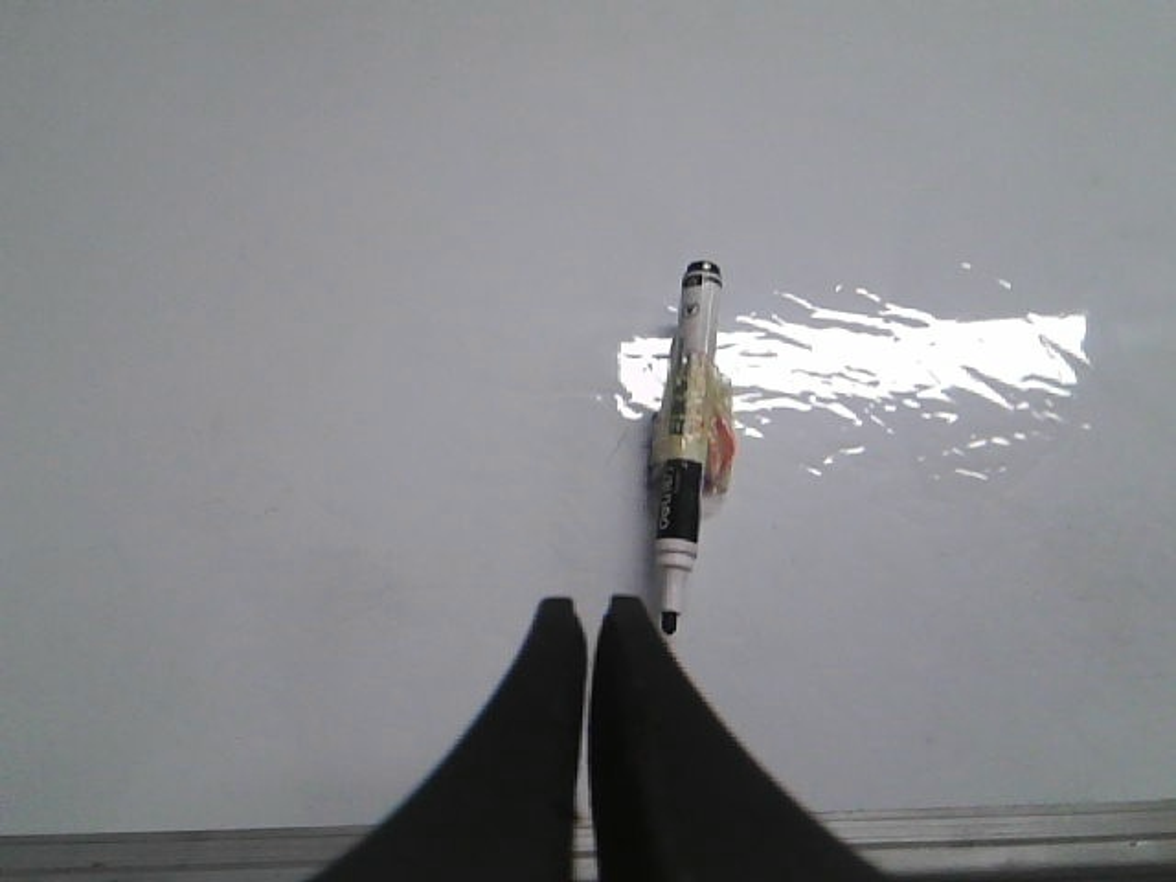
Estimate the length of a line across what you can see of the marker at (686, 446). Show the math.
Real size ≈ 1.8 cm
Endpoints: (654, 444), (705, 448)
Size in the image = sqrt((705 - 654)^2 + (448 - 444)^2) = 51 px
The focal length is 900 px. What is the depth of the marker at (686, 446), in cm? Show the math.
Depth = focal length * real size / size in the image = 900 * 1.8 / 51 = 31.8 cm
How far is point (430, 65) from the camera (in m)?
0.419
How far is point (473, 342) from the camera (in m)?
0.356
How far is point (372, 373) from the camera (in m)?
0.348
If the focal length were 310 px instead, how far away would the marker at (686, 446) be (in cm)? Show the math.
Depth = focal length * real size / size in the image = 310 * 1.8 / 51 = 10.9 cm
